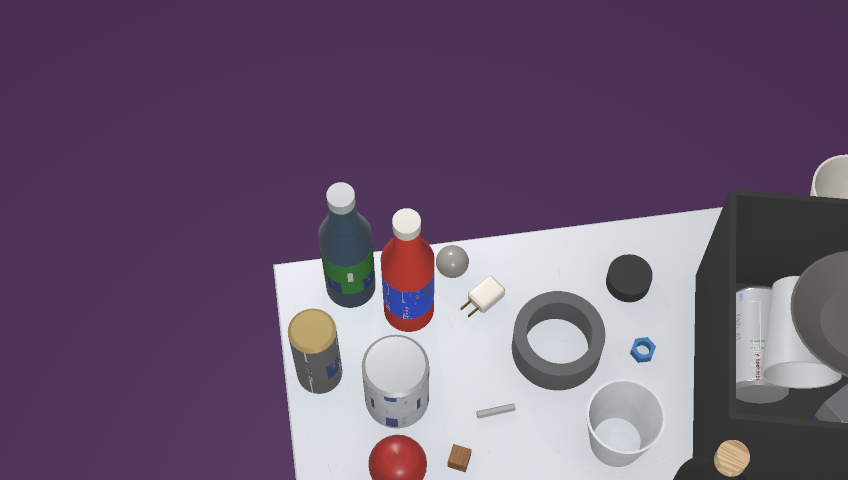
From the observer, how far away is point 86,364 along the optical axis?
259.7cm

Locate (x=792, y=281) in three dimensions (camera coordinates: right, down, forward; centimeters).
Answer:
(40.7, 4.6, 157.3)

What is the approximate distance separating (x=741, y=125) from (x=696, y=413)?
1308 mm

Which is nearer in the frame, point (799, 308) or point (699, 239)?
point (799, 308)

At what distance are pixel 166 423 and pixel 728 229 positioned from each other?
1339 millimetres

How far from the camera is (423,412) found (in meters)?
1.635

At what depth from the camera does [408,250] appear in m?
1.528

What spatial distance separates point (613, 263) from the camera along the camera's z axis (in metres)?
1.707

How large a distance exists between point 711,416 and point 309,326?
0.443 meters

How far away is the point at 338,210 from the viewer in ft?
4.966

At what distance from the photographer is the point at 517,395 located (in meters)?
1.657

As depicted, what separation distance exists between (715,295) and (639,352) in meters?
0.153

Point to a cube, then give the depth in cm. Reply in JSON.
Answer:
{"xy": [459, 458], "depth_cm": 160.1}

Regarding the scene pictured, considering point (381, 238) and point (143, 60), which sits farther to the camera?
point (143, 60)

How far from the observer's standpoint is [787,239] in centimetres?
160.5

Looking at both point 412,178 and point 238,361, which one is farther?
point 412,178

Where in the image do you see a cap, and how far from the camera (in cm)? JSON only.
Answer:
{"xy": [629, 278], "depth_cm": 169.8}

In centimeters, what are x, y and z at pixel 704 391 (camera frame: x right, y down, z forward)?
(31.1, 16.8, 158.1)

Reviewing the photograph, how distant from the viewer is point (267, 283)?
2.668m
